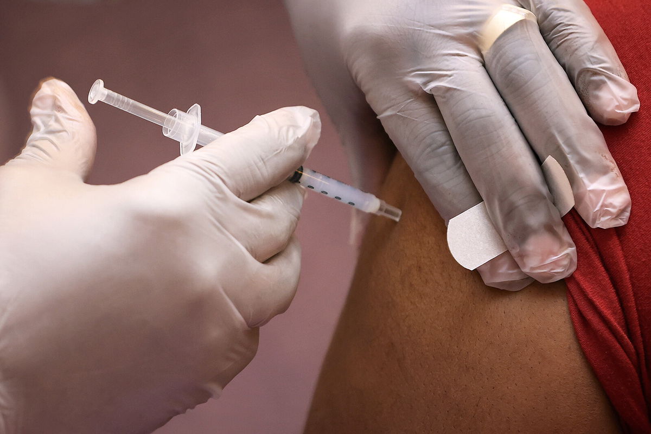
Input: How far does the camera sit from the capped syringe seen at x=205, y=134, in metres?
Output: Estimated at 0.205 metres.
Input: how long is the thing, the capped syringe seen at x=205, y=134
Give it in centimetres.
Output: I'd guess 10.5 centimetres.
